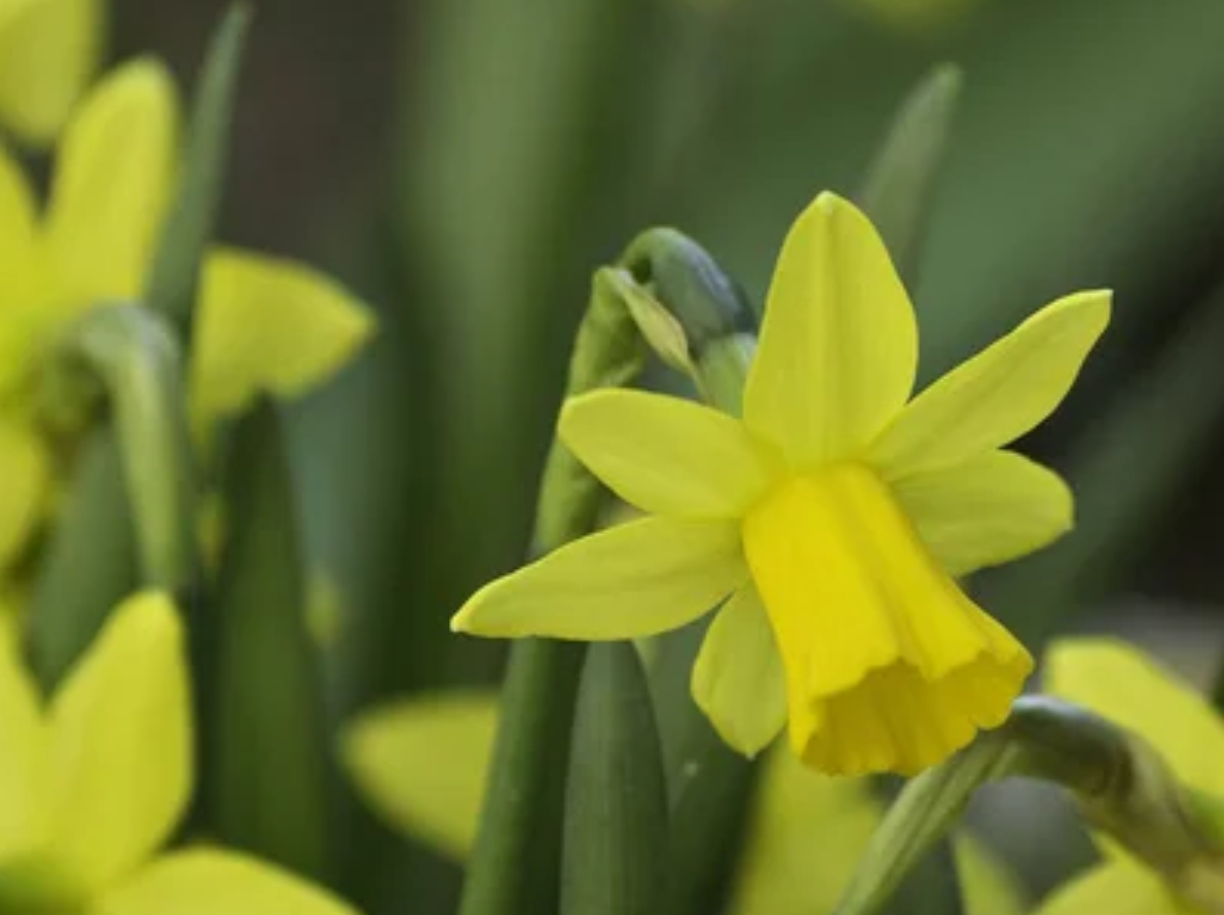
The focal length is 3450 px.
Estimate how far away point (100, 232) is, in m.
0.318
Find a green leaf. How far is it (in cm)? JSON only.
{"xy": [201, 177], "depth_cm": 31.1}
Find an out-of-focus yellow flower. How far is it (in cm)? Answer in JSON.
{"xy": [769, 876], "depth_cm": 36.5}
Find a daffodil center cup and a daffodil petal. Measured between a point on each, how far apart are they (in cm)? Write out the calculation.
Daffodil center cup: pixel (874, 630), depth ~ 23.7 cm
Daffodil petal: pixel (615, 583), depth ~ 24.1 cm
Gap in the image plane ~ 1.8 cm
Depth gap = 24.1 - 23.7 = 0.4 cm
Straight-line distance = sqrt(gap in the image plane**2 + depth gap**2) = sqrt(1.8**2 + 0.4**2) = 1.8 cm
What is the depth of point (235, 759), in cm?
30.7
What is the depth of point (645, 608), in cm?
24.3
